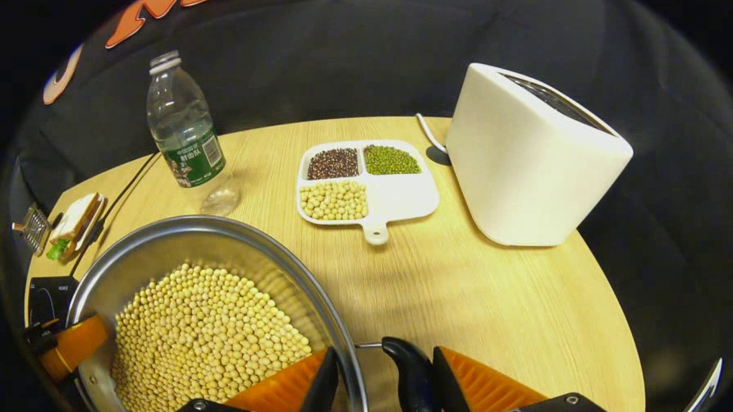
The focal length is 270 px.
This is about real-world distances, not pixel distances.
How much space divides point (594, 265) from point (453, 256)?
0.188 metres

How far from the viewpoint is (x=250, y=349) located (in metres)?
0.149

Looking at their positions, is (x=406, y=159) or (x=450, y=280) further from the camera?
(x=406, y=159)

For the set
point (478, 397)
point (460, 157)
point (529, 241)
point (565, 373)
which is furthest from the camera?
point (460, 157)

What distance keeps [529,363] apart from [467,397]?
12.8 cm

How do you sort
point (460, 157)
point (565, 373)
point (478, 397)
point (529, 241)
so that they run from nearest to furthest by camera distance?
point (478, 397) → point (565, 373) → point (529, 241) → point (460, 157)

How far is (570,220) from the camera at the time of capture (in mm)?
194

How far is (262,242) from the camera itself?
6.13 inches

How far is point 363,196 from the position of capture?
0.885 ft

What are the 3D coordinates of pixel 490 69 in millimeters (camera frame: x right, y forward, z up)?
(132, 232, 179)

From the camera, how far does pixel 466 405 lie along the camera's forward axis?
0.220 feet

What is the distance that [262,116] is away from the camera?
48.6cm

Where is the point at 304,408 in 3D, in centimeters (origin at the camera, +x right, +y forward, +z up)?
(-2.6, 7.1, -8.7)

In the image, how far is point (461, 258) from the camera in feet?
0.750

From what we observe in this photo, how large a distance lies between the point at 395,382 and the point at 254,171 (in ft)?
1.080

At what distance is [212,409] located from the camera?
5.2 cm

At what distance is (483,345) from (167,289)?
0.278m

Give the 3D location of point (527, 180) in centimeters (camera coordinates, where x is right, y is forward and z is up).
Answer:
(12.5, 17.7, 2.6)

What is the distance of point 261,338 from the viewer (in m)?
0.157

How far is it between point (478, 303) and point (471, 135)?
196mm

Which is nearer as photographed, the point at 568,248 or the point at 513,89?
the point at 513,89

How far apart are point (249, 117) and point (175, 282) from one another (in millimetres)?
421

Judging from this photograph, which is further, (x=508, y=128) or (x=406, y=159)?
(x=406, y=159)
